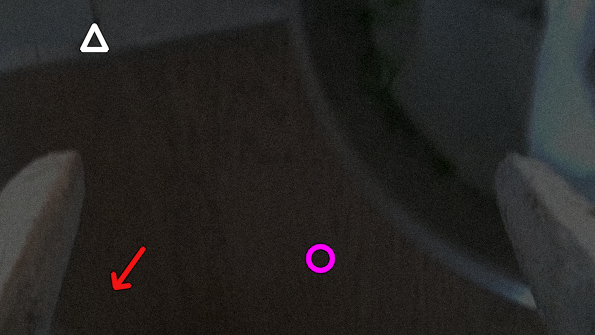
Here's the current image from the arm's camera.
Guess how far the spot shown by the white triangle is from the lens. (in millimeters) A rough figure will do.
601 mm
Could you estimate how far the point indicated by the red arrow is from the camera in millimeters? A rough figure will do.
675 mm
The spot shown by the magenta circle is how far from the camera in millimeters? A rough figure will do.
546 mm
